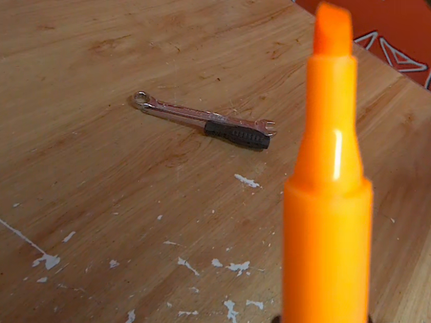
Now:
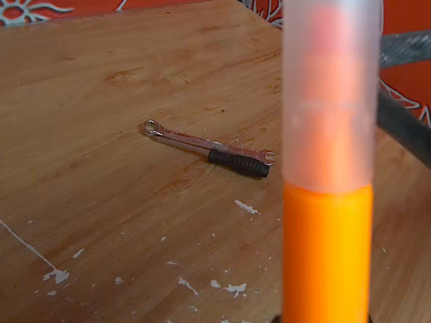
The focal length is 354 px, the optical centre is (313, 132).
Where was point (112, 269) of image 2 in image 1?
[107, 252]
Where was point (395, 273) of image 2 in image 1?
[404, 244]
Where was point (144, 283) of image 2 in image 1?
[141, 265]
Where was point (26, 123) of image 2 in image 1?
[6, 99]
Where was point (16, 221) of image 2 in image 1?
[0, 205]
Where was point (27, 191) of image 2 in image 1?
[10, 173]
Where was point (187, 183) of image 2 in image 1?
[183, 158]
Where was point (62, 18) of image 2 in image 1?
out of view
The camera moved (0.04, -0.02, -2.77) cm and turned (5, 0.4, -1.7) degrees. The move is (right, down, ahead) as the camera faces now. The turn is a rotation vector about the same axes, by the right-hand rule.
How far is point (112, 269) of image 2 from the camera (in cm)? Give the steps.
Match in image 1: (107, 252)
Lens distortion: small, but non-square pixels can throw off triangulation
Depth by eye ≈ 30.6 cm
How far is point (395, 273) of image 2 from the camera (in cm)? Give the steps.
Match in image 1: (404, 244)
Lens distortion: small, but non-square pixels can throw off triangulation
Depth by eye ≈ 39.9 cm
